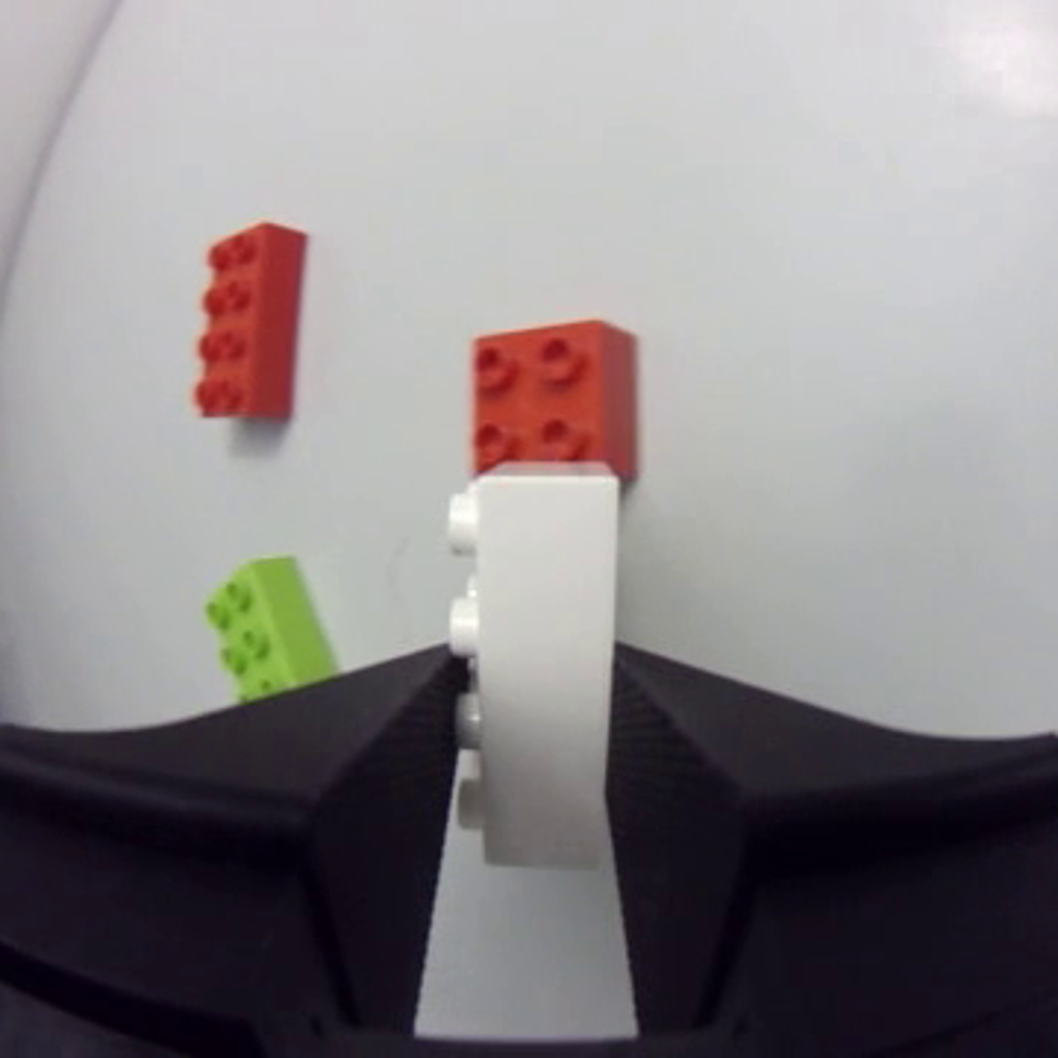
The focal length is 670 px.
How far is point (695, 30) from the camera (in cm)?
13.3
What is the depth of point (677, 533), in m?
0.140
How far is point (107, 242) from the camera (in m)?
0.316
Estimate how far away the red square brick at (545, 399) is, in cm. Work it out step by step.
Physical size ~ 3.5 cm
Edges: (471, 399), (636, 399)
Apparent size = 636 - 471 = 165 px
Depth = focal length * physical size / apparent size = 670 * 3.5 / 165 = 14.2 cm
